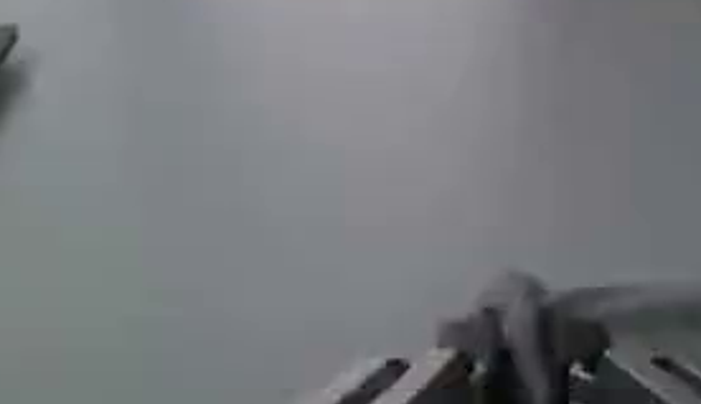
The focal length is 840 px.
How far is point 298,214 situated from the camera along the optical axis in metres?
0.28

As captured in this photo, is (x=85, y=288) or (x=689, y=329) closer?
(x=689, y=329)

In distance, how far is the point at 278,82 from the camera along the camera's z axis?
0.35 m

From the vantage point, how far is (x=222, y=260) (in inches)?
10.36

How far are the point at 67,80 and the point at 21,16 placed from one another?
0.08 metres

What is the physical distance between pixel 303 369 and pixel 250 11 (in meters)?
0.23

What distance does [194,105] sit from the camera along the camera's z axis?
34.0 centimetres

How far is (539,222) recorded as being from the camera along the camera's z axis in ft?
0.87

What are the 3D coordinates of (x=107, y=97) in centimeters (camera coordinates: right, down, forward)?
(-9.5, -4.2, 34.9)

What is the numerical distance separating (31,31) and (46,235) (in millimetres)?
160

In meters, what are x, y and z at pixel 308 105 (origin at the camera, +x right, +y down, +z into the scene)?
(-0.016, -0.038, 0.334)

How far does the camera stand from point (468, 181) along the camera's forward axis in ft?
0.93

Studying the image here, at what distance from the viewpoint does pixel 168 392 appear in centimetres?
22.4

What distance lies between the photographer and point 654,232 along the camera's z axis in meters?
0.26

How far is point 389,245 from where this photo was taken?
26.2cm

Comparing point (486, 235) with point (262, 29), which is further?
point (262, 29)

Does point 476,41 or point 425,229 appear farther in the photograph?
point 476,41

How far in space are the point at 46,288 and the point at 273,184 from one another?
0.08m

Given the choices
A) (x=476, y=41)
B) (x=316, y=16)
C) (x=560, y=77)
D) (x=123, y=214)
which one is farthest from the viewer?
(x=316, y=16)

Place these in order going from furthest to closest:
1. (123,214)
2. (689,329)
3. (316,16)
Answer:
(316,16)
(123,214)
(689,329)

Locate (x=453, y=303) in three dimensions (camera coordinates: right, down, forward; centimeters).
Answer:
(3.0, 2.9, 24.0)

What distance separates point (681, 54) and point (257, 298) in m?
0.21

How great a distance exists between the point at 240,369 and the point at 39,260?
0.268ft
